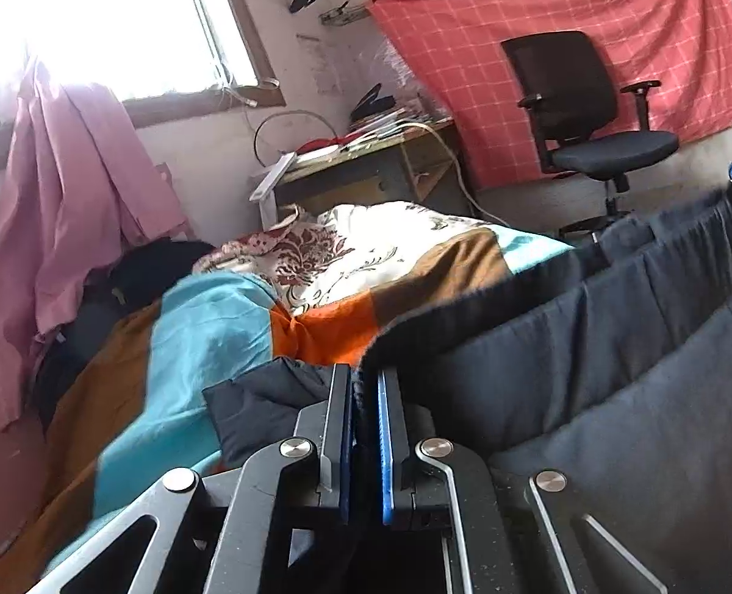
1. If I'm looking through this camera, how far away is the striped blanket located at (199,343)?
Around 0.363 m
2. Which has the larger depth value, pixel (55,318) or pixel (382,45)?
Pixel (382,45)
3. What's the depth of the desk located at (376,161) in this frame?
Around 0.724 m
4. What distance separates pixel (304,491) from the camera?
Around 0.071 m
